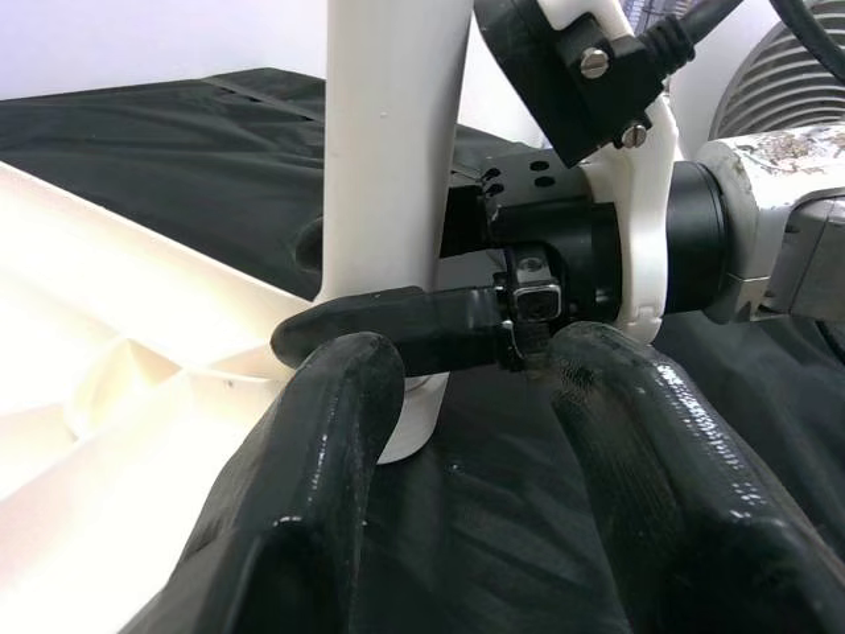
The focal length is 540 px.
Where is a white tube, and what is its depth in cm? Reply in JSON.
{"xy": [398, 52], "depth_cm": 12.2}
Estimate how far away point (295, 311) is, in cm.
17.5
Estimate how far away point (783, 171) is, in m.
0.139
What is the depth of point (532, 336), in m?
0.140
